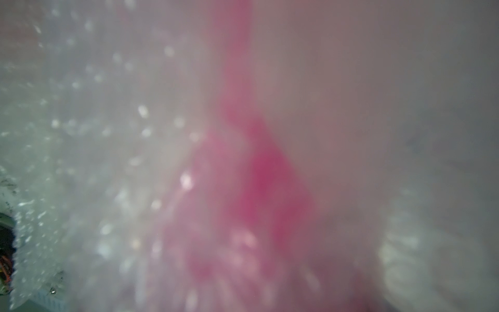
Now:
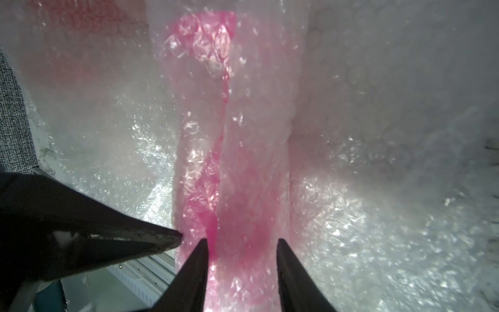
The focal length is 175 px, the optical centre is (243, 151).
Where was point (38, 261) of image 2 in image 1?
moved
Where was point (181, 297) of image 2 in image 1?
on the gripper
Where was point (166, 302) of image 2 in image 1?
on the gripper
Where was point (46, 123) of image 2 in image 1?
out of view
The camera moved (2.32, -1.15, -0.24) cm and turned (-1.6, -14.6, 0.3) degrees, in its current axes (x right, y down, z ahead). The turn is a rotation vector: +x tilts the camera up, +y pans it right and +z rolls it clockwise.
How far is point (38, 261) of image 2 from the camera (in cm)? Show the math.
Same point in image 1: it moved, so can't triangulate
Depth ≈ 8.8 cm
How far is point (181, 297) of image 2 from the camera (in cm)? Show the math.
Same point in image 1: it moves with the camera, so can't triangulate
Depth ≈ 6.0 cm
